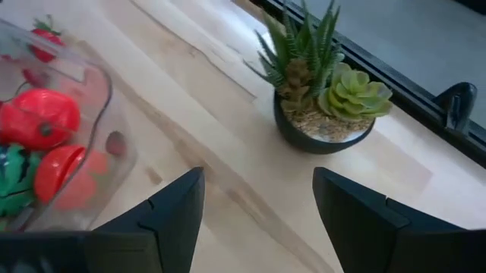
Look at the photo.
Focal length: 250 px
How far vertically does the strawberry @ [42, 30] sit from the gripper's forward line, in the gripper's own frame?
up: 71 millimeters
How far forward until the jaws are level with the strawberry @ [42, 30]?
about 225 millimeters
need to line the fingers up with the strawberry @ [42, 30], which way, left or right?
left
